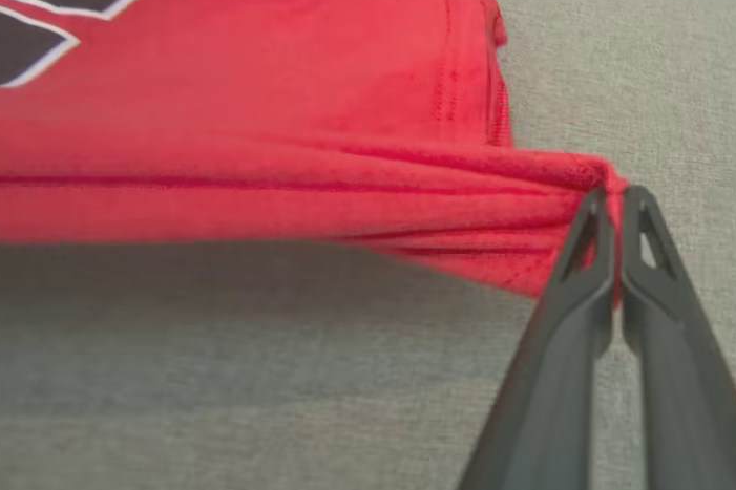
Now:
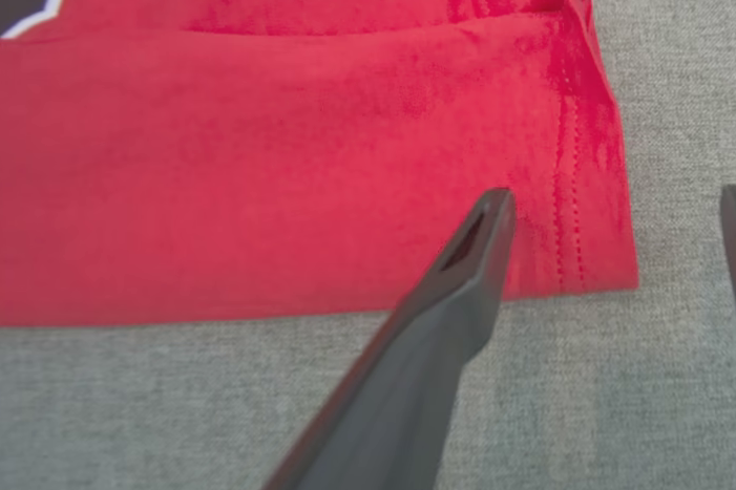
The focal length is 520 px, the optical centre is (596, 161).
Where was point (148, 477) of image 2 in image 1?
out of view
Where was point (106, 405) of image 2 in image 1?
out of view
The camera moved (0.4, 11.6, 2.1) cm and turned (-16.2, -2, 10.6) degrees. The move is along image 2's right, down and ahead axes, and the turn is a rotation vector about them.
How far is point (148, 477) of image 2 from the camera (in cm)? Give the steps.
In image 1: out of view, so can't triangulate
Depth ≈ 12.8 cm
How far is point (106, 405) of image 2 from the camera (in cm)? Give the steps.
In image 1: out of view, so can't triangulate
Depth ≈ 12.9 cm
